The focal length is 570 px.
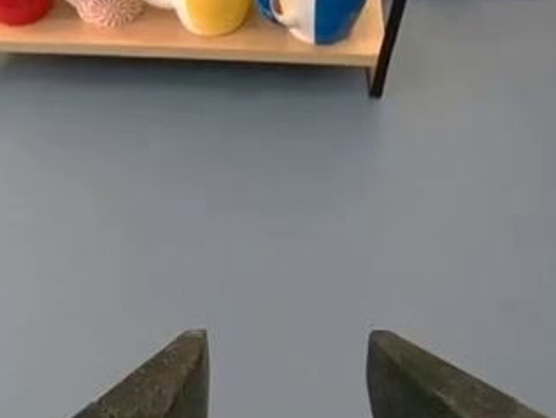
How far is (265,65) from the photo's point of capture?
56.5 centimetres

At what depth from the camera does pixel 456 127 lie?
20.32 inches

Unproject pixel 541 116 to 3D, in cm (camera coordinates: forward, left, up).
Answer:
(52.9, -23.3, 8.1)

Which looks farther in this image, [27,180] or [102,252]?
[27,180]

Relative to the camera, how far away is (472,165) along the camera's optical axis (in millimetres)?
486

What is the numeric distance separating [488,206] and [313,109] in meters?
0.174

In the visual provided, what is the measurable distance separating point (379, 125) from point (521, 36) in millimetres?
210

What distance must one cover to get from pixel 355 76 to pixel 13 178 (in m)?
0.324

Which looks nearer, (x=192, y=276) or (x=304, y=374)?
(x=304, y=374)

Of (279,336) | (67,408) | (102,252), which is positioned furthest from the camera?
(102,252)

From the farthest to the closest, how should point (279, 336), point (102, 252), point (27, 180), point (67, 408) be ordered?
point (27, 180) > point (102, 252) > point (279, 336) > point (67, 408)

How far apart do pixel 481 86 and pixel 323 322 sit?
0.980 feet

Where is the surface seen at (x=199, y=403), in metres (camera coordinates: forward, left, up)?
(0.087, 0.013, -0.031)

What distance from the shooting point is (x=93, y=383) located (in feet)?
1.143

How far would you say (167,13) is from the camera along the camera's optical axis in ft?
1.783

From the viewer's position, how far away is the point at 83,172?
46.7 centimetres

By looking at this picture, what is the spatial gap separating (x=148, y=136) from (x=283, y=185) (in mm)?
130

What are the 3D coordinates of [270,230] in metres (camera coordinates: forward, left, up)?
(0.434, 0.006, -0.017)

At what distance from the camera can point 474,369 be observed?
367 mm

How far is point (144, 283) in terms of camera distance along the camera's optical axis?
39.9cm

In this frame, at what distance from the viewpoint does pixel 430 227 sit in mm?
442

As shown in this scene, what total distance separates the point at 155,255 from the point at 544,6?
506 mm

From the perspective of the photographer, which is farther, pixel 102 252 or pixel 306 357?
pixel 102 252
